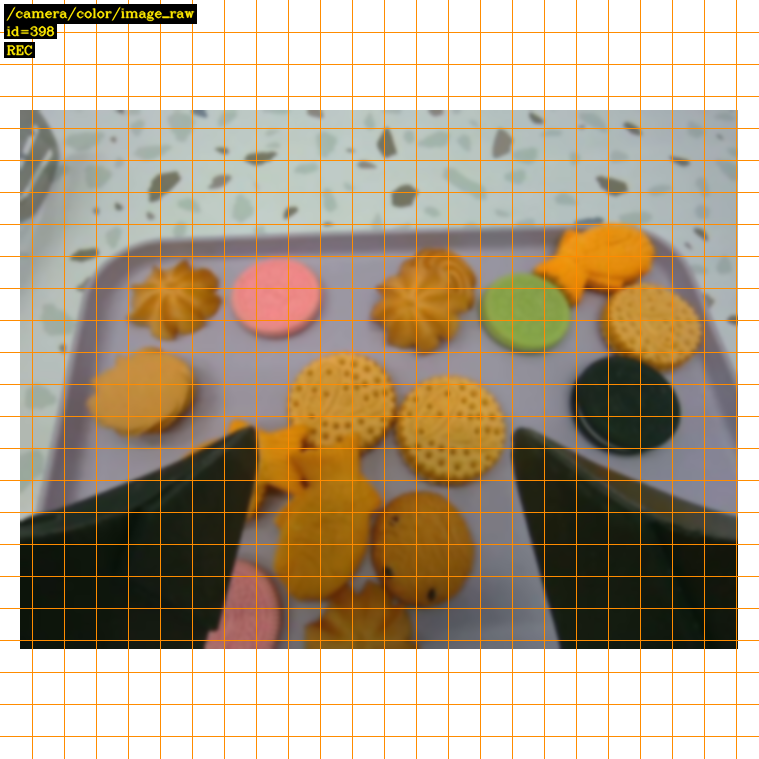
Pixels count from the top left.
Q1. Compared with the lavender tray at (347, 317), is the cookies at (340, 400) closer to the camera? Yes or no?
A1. yes

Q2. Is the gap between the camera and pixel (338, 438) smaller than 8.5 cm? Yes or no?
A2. no

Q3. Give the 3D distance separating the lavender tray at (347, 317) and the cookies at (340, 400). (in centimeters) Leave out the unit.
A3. 5.1

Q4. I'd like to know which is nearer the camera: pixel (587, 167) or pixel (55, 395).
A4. pixel (55, 395)

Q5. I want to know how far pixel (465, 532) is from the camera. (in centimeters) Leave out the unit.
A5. 17.6

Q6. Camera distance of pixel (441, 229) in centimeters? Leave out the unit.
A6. 23.9

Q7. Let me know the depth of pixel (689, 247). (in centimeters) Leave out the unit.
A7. 25.7

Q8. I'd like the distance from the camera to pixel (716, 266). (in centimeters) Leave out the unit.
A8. 25.2

